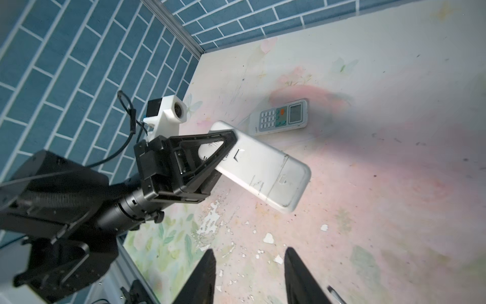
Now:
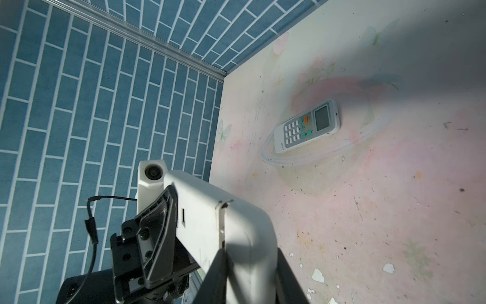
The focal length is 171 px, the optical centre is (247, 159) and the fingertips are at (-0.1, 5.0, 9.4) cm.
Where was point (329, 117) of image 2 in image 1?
[301, 114]
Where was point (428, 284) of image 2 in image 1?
[347, 236]
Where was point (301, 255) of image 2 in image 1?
[256, 223]
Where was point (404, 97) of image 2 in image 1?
[353, 113]
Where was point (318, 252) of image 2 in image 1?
[272, 219]
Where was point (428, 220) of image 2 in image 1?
[353, 194]
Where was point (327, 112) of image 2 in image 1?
[301, 109]
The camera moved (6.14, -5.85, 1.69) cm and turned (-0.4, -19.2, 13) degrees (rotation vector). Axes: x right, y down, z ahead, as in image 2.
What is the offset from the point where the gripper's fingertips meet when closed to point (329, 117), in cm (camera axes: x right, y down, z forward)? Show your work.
In image 1: (301, 114)
Lens distortion: small
With the camera's turn undone = (301, 114) rotated by (0.4, 19.2, -13) degrees = (359, 84)
Disparity in y = 84 - 117 = -33 px
Pixels from centre = 84 - 159 = -75 px
Depth = (focal length · move down - pixels from centre · move ahead) / disparity = (171 · (-5.85) - (-75) · 1.69) / (-33) = (-1000.35 - (-126.75)) / (-33) = -873.6 / (-33) = 26.5 cm
Right of the camera ≈ 12.7 cm
Down from the camera ≈ -6.1 cm
Offset = (right, down, depth) - fingertips = (12.7, -6.1, 26.5) - (-0.1, 5.0, 9.4) = (12.8, -11.1, 17.1) cm
Between the fingers? no
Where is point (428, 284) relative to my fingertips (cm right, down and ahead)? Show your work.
In image 1: (347, 236)
Lens distortion: small
With the camera's turn undone = (347, 236) rotated by (0.4, 19.2, -13) degrees = (470, 221)
Disparity in y = 221 - 284 = -63 px
Pixels from centre = 221 - 159 = 62 px
Depth = (focal length · move down - pixels from centre · move ahead) / disparity = (171 · (-5.85) - 62 · 1.69) / (-63) = (-1000.35 - 104.78) / (-63) = -1105.13 / (-63) = 17.5 cm
Right of the camera ≈ 18.7 cm
Down from the camera ≈ 12.0 cm
Offset = (right, down, depth) - fingertips = (18.7, 12.0, 17.5) - (-0.1, 5.0, 9.4) = (18.8, 7.0, 8.1) cm
Between the fingers? no
